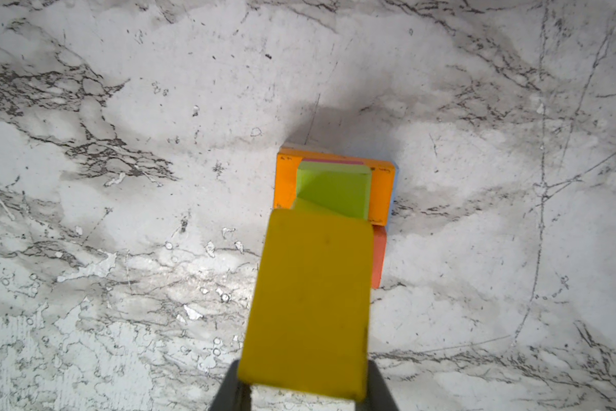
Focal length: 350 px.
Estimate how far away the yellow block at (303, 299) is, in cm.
9.4
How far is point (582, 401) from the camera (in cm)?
22.0
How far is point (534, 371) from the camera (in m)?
0.218
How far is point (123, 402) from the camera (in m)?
0.252
